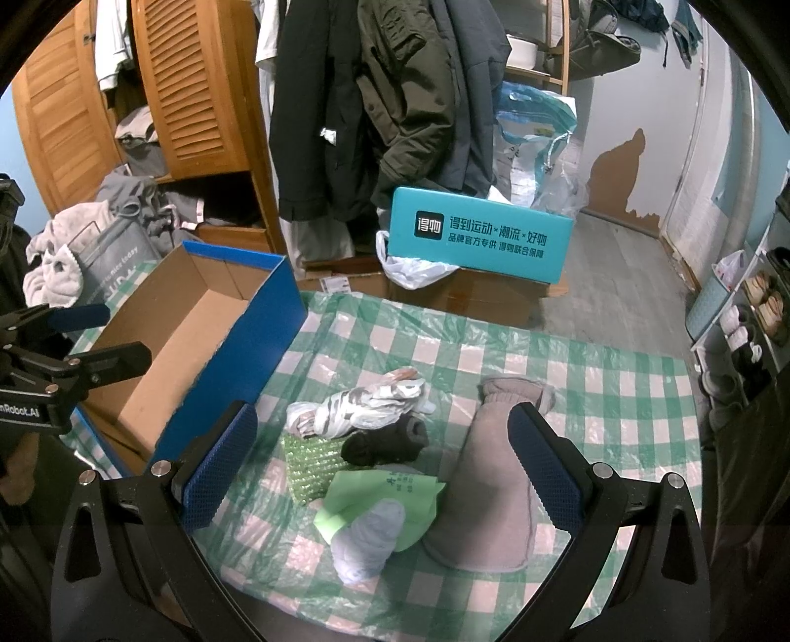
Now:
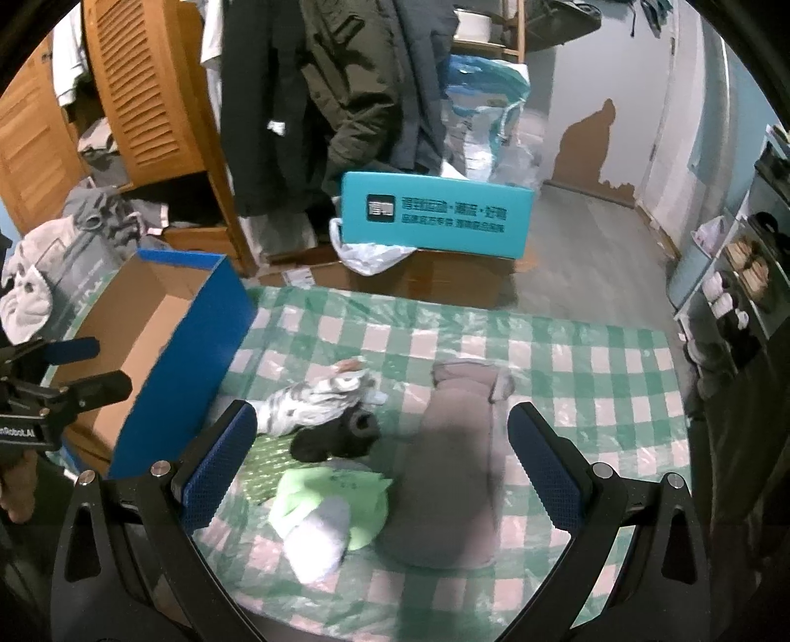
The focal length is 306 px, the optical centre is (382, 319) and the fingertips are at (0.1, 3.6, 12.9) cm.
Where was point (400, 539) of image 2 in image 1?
[442, 542]
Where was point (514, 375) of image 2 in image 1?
[554, 392]
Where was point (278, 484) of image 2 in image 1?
[327, 485]
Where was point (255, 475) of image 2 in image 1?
[303, 475]
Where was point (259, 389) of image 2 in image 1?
[310, 391]
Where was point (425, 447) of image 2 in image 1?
[470, 456]
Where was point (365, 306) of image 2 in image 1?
[416, 319]
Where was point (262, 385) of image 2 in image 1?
[313, 388]
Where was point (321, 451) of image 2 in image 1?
[374, 454]
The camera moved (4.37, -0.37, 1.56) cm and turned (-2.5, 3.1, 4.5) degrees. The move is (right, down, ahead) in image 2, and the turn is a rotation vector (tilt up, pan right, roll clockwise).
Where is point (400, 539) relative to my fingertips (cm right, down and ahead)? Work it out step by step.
In image 1: (442, 542)
Lens distortion: too large to triangulate
Depth by eye: about 22.7 cm
Right of the camera: about 1.7 cm
Down from the camera: about 20.2 cm
From the fingertips = (right, down, depth) - fingertips = (1.7, 20.2, 22.7) - (0.1, 3.6, 12.9) = (1.6, 16.6, 9.8) cm
Between the fingers? no
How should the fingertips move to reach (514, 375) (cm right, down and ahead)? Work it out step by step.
In image 1: (554, 392)
Lens distortion: too large to triangulate
Depth by eye: about 32.9 cm
Right of the camera: about 15.4 cm
Down from the camera: about 6.5 cm
From the fingertips = (right, down, depth) - fingertips = (15.4, 6.5, 32.9) - (0.1, 3.6, 12.9) = (15.3, 2.9, 20.0) cm
Between the fingers? no
